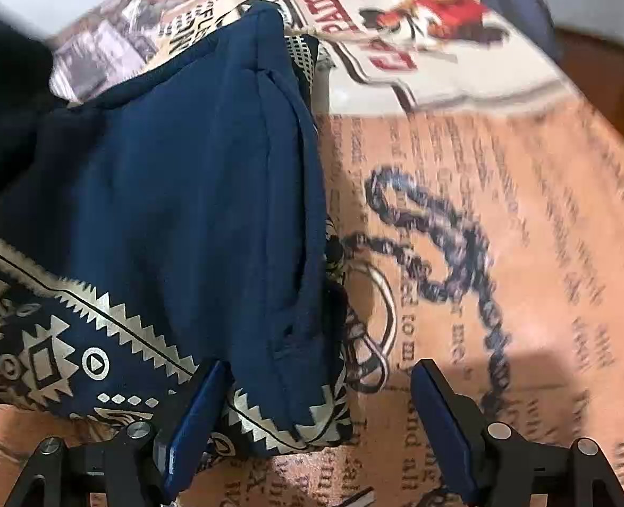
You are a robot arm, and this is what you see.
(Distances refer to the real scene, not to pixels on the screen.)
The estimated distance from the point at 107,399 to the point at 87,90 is 452 millimetres.
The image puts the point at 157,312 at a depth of 114 millimetres.
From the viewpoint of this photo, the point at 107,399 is 104 millimetres away.
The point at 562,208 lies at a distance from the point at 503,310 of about 60 millimetres.
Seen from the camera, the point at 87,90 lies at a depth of 346 millimetres.
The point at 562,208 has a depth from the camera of 116 millimetres.
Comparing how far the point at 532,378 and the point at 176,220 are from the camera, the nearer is the point at 532,378.
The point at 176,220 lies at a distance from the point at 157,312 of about 38 millimetres.
